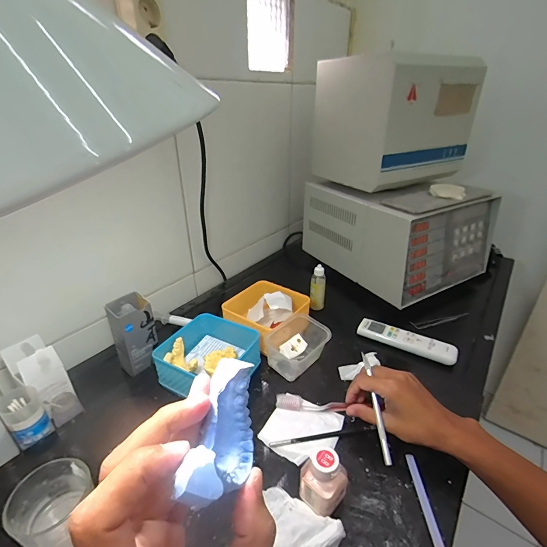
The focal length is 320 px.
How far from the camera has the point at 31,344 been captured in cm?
47.9

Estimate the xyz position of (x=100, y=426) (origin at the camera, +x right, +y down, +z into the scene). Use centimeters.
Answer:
(-28.4, 25.1, 53.1)

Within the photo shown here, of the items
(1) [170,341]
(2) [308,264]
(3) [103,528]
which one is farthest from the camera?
(2) [308,264]

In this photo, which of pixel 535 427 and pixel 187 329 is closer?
pixel 187 329

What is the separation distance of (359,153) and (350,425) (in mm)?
517

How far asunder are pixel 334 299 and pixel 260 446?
483mm

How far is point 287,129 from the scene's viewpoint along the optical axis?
88.4 cm

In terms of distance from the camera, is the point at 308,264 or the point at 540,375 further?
the point at 540,375

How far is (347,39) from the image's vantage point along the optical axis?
97.4 centimetres

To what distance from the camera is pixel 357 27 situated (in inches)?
36.83

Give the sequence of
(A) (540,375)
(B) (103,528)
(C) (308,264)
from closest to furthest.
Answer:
(B) (103,528), (C) (308,264), (A) (540,375)

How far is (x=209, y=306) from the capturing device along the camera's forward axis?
0.77m

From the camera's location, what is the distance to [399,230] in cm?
64.2

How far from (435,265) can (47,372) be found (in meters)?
0.74

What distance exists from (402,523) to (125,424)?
443mm

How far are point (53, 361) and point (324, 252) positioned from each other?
24.63 inches

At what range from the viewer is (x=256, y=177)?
940mm

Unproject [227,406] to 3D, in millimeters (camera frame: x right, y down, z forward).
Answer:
(-25, 72, 176)

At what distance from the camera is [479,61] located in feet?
2.13

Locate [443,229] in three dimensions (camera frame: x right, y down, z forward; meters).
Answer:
(0.365, -0.094, 0.696)

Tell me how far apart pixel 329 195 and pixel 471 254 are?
377 mm

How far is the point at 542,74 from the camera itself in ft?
1.30

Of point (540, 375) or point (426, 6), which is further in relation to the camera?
point (540, 375)
